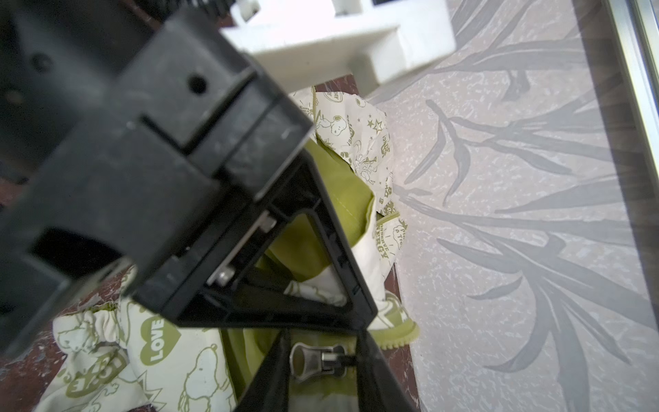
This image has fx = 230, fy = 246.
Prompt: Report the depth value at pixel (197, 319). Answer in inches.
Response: about 2.9 inches

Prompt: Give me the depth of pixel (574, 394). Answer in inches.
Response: about 14.4 inches

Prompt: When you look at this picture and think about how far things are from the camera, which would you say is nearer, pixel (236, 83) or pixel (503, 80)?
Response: pixel (236, 83)

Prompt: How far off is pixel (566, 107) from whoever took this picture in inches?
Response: about 14.1 inches

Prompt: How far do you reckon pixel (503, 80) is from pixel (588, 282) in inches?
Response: about 13.1 inches

